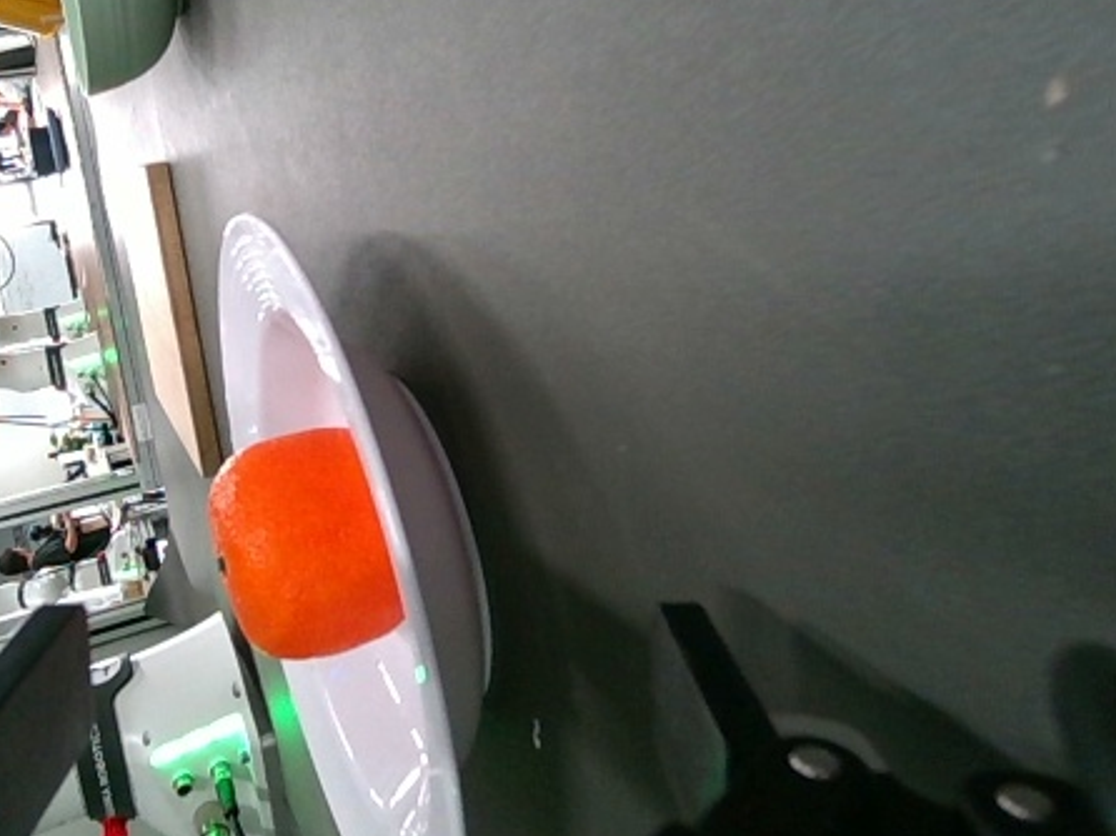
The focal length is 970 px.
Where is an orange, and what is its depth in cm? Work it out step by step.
Position in the image: (296, 531)
Opposite edges: (270, 441), (332, 653)
Span in the image = √((332 - 270)² + (653 - 441)²) = 221 px
Actual span ≈ 6.4 cm
Distance = focal length × actual span / span in the image = 970 × 6.4 / 221 = 28.1 cm
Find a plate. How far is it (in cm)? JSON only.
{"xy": [386, 707], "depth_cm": 32.9}
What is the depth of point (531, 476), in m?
0.22
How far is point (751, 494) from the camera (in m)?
0.15
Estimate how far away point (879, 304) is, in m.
0.12
